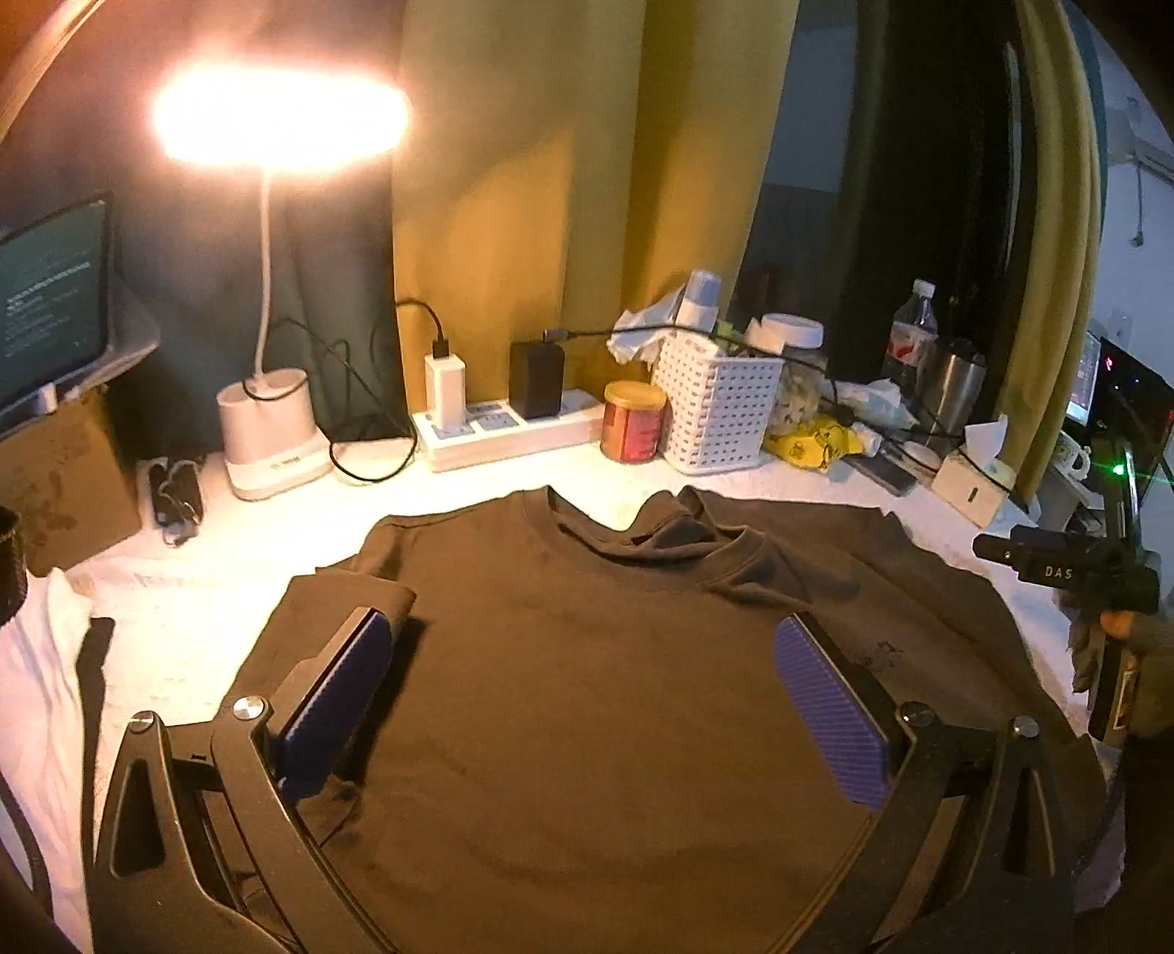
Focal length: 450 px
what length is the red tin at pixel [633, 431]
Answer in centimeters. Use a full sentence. The length of the red tin at pixel [633, 431] is about 7.5 cm.
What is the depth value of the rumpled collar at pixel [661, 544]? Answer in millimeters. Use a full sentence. The depth of the rumpled collar at pixel [661, 544] is 286 mm.
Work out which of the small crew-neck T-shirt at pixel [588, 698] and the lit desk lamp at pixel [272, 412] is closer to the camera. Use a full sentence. Looking at the small crew-neck T-shirt at pixel [588, 698] and the lit desk lamp at pixel [272, 412], what sits nearer the lens is the small crew-neck T-shirt.
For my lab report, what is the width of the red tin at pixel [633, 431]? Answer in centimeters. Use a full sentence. From the image, the width of the red tin at pixel [633, 431] is estimated at 5.3 cm.
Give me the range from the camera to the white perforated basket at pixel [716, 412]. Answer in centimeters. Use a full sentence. The white perforated basket at pixel [716, 412] sits 36.6 cm from the camera.
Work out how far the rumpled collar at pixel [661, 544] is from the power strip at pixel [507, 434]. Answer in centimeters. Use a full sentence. The straight-line distance between the rumpled collar at pixel [661, 544] and the power strip at pixel [507, 434] is 17.1 cm.
